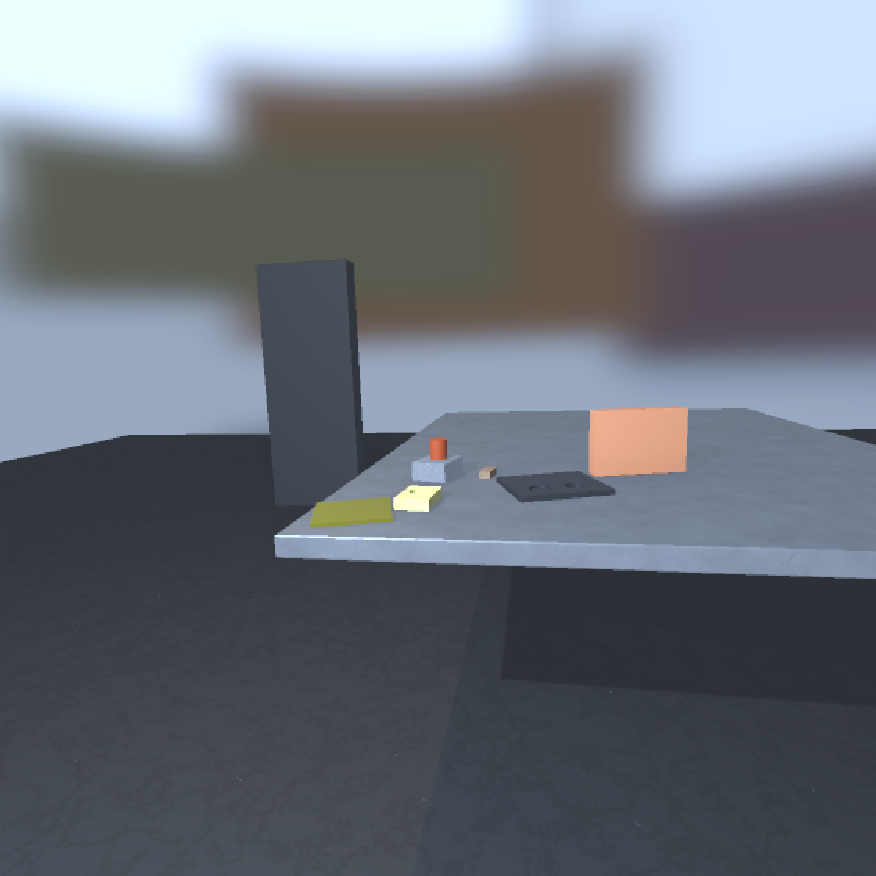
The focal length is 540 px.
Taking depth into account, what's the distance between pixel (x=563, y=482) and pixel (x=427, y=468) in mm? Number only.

223

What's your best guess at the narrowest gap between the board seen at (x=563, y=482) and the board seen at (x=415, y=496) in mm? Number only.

103

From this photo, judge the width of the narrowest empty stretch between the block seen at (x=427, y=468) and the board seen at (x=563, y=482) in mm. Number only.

79

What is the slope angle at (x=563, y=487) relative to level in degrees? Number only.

4

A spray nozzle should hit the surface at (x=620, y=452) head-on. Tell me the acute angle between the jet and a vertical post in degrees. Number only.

90

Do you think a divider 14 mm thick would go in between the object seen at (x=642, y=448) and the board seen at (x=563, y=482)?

Yes

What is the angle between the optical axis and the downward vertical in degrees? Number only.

81

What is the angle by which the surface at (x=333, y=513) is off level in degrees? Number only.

0

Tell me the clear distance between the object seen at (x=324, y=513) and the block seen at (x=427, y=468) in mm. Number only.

121

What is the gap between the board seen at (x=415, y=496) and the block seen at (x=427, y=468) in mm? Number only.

85

